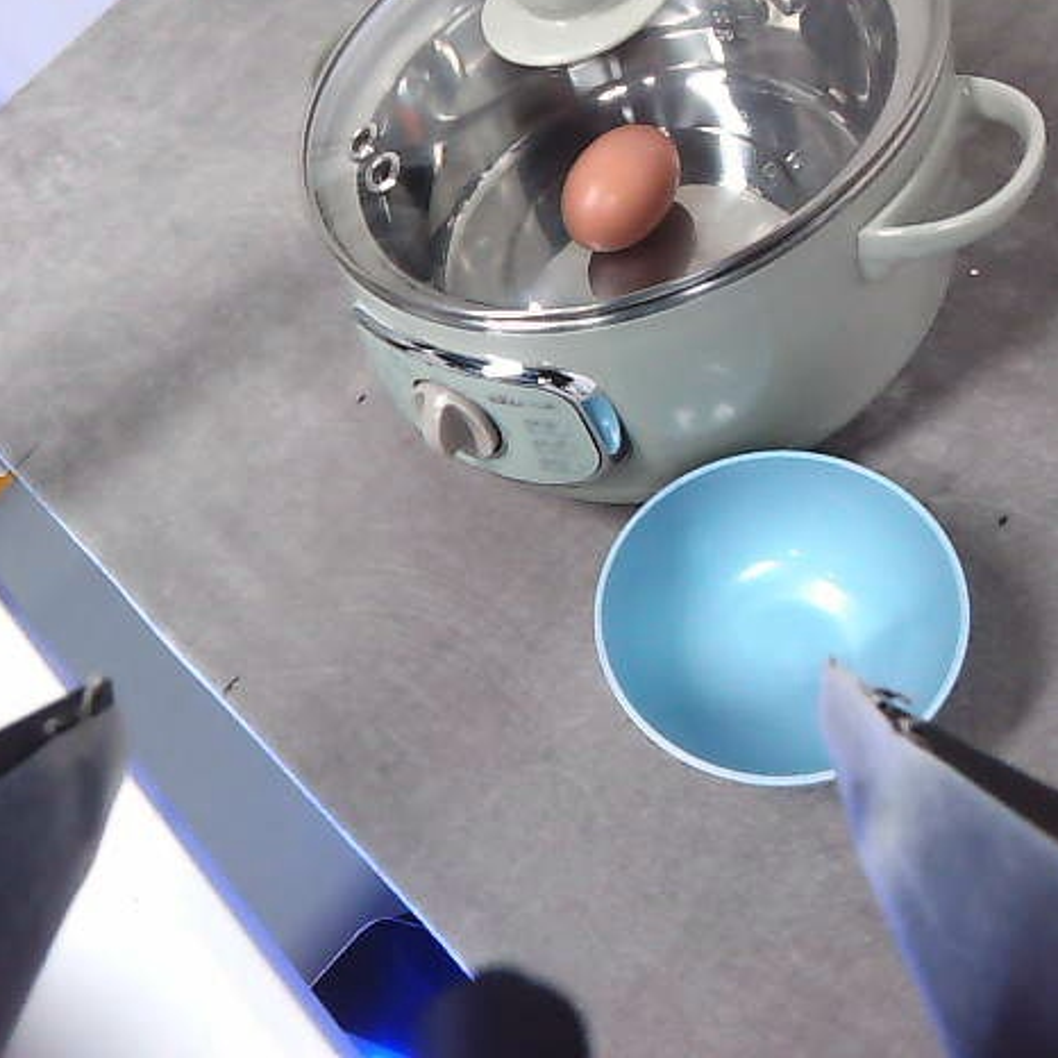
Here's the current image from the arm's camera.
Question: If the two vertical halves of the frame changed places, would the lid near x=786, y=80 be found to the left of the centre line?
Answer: yes

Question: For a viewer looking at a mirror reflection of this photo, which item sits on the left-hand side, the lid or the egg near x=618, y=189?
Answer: the lid

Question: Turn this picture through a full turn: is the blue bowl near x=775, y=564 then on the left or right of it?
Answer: right

